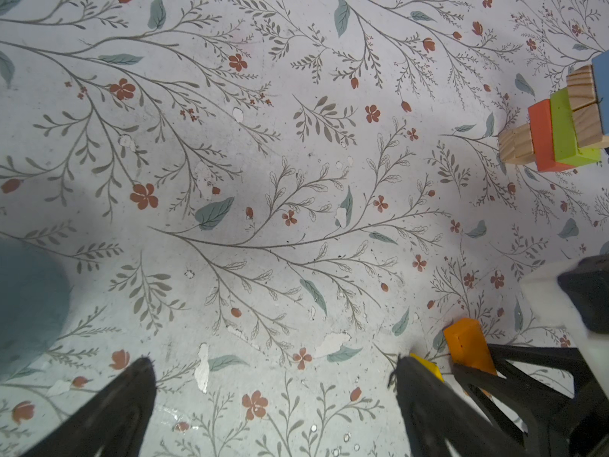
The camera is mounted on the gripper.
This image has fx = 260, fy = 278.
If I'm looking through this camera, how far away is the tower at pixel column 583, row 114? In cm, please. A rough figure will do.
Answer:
24 cm.
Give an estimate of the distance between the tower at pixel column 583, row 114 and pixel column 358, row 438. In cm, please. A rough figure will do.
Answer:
31 cm.
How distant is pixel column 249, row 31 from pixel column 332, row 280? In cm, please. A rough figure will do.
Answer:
21 cm.
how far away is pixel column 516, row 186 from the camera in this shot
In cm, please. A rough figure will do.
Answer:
30 cm.
